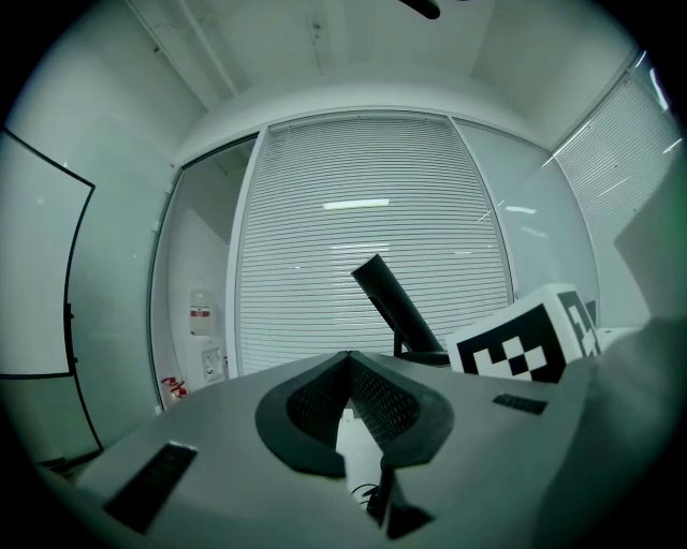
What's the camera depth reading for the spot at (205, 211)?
About 140.4 centimeters.
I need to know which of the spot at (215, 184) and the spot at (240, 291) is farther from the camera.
The spot at (215, 184).
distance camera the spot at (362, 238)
About 65.4 centimeters.
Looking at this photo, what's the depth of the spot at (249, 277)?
About 65.7 centimeters.
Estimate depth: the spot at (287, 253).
About 66.5 centimeters.
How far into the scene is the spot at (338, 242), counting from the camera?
About 65.9 centimeters.
